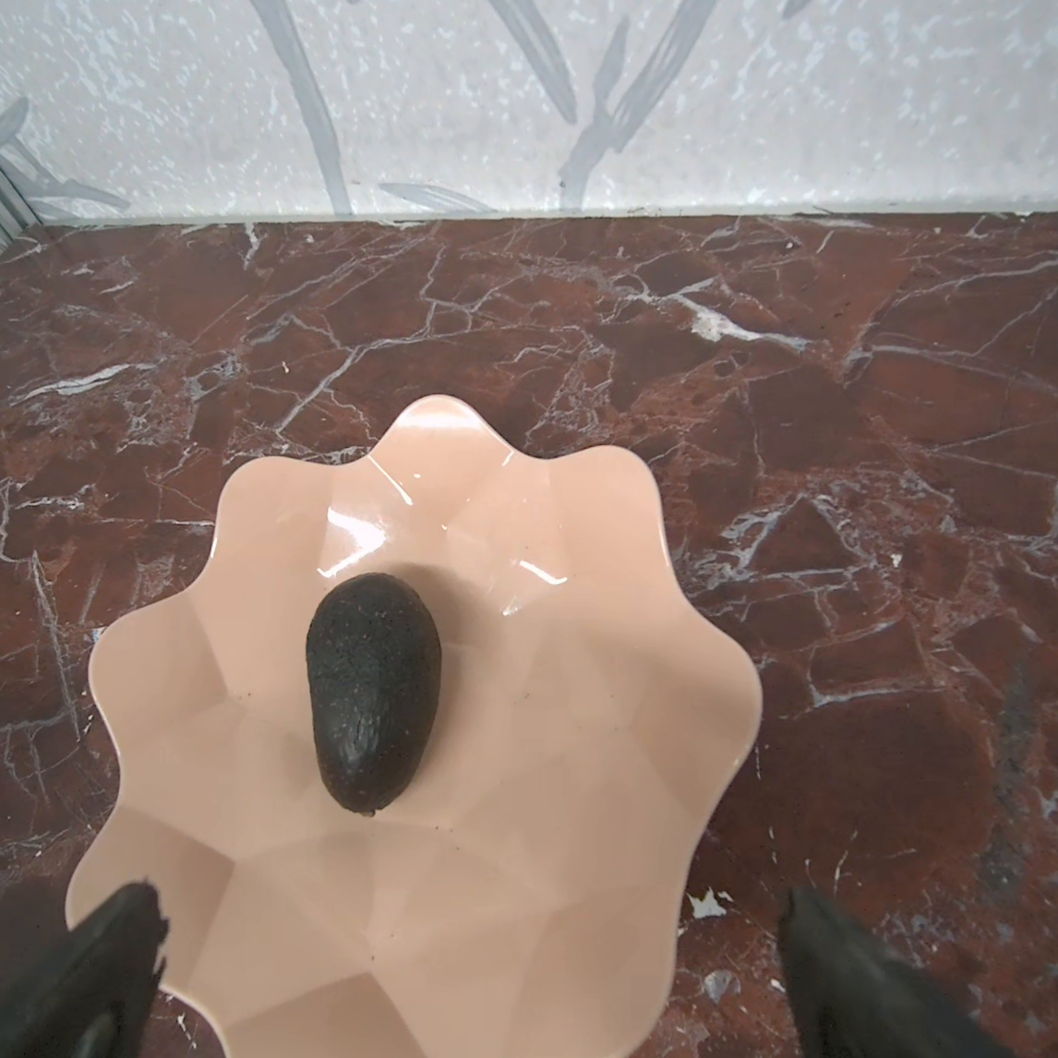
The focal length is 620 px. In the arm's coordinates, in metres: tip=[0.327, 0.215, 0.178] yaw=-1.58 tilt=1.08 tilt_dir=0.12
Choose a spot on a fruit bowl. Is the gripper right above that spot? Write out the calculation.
Fruit bowl: at (430, 943)
Spot straight below the gripper: (545, 963)
Offset right in the picture ≈ -0.042 m
Offset up in the picture ≈ 0.007 m
Picture right, in the arm's axes = (cos(yaw), sin(yaw)) = (cos(-1.58), sin(-1.58)) = (-0.009, -1.000)
Picture up, in the arm's axes = (-sin(yaw), cos(yaw)) = (1.000, -0.009)
Move = offset right × picture right + offset up × picture up = -0.042 × (-0.009, -1.000) + 0.007 × (1.000, -0.009) = (0.007, 0.042) m
New position = tip + move = (0.327, 0.215) + (0.007, 0.042) = (0.334, 0.257) m
Distance to move = √(0.007² + 0.042²) = 0.043 m
Lined up (within 0.02 m)? 0.043 ≥ 0.02, so no
